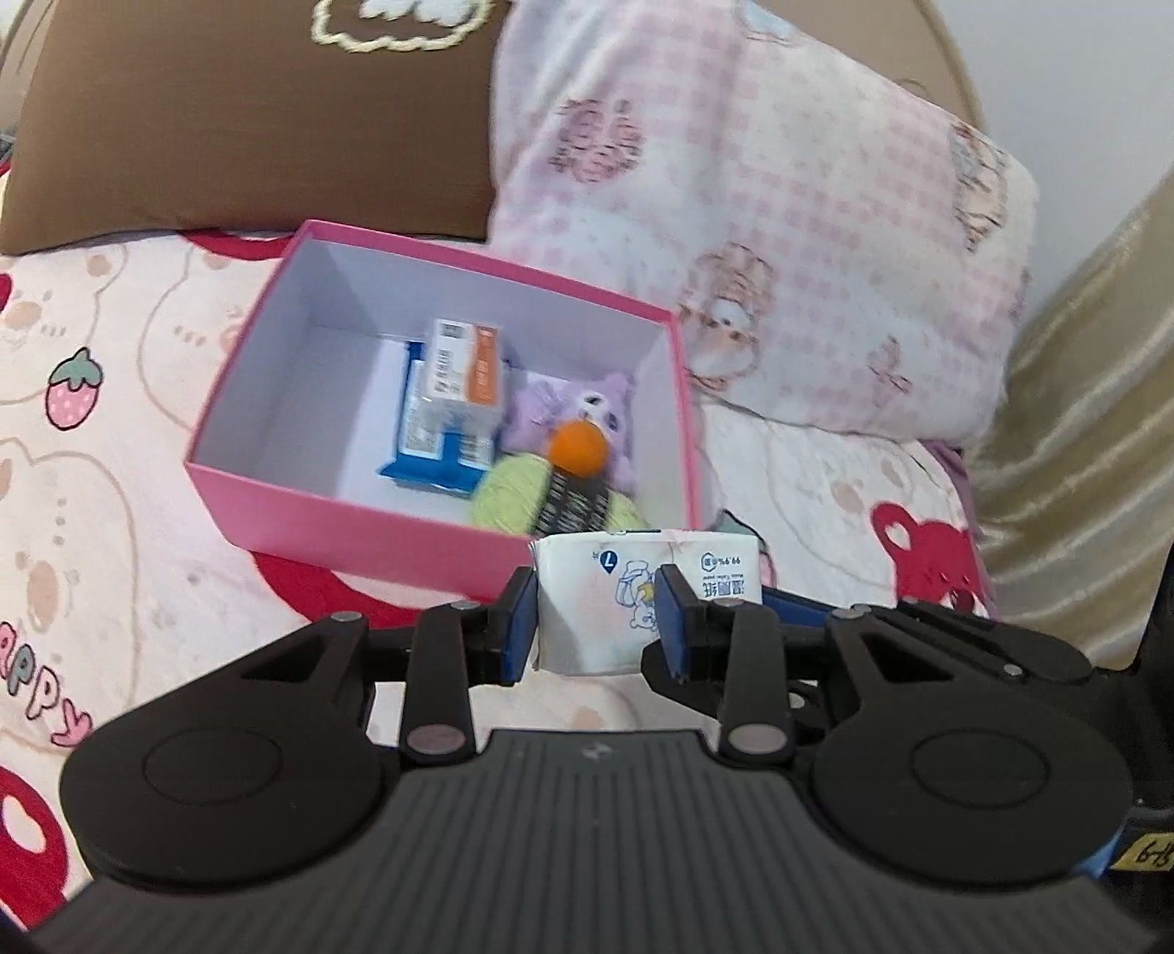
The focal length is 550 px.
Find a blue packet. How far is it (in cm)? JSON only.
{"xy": [434, 448], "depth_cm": 36.8}
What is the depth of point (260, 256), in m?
0.415
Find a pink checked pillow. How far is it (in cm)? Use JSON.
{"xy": [771, 221], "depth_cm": 43.9}
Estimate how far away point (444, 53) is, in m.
0.352
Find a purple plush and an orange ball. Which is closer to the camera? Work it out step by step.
Purple plush: at (588, 404), depth ≈ 41.8 cm
Orange ball: at (580, 445), depth ≈ 37.4 cm
Compare the depths: 37.4 < 41.8
Answer: orange ball
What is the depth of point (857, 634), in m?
0.085
